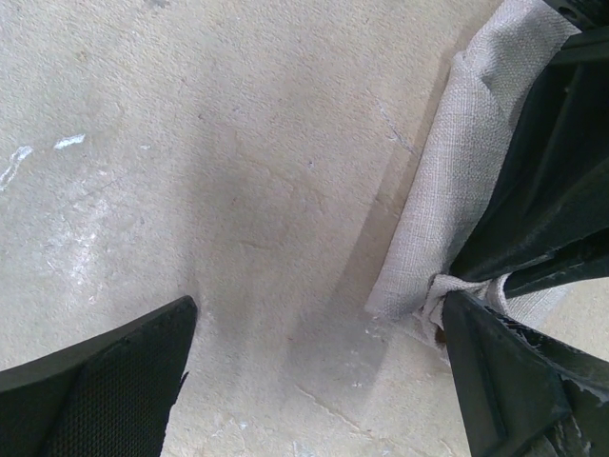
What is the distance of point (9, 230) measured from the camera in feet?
0.47

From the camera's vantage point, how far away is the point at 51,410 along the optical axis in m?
0.08

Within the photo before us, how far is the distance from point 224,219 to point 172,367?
0.05 meters

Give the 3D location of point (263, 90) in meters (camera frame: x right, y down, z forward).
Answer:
(-0.014, -0.047, 0.142)

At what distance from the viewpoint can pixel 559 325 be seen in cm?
17.4

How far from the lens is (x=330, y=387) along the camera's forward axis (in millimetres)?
169

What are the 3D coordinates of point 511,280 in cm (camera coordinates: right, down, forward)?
(6.7, 1.7, 12.6)

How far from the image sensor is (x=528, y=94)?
12.7cm

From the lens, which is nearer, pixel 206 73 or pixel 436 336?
pixel 206 73

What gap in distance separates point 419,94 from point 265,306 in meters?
0.10

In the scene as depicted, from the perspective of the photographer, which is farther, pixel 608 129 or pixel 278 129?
pixel 278 129

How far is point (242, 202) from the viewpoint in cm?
15.0

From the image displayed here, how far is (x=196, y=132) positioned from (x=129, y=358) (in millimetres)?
75

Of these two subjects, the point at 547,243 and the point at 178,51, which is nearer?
the point at 547,243

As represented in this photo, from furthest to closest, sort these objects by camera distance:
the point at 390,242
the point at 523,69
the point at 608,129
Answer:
the point at 390,242 → the point at 523,69 → the point at 608,129

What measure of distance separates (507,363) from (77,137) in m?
0.15

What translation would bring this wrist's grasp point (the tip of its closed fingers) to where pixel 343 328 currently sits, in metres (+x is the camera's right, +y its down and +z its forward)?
(0.009, 0.014, 0.016)

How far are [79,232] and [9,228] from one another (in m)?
0.02

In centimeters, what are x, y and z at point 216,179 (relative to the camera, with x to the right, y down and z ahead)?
(-3.0, -1.7, 14.7)

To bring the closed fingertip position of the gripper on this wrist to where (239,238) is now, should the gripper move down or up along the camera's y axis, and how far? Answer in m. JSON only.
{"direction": "up", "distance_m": 0.023}

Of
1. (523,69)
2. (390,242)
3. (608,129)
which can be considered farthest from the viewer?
(390,242)

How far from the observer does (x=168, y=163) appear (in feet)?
0.47

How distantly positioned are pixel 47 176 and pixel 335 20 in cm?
10.9

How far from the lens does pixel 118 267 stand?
0.493ft

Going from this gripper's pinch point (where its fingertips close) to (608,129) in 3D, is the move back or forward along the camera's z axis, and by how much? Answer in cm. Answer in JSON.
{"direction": "back", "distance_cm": 4.9}

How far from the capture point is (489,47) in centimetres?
13.2

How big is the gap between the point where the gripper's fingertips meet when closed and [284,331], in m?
0.02
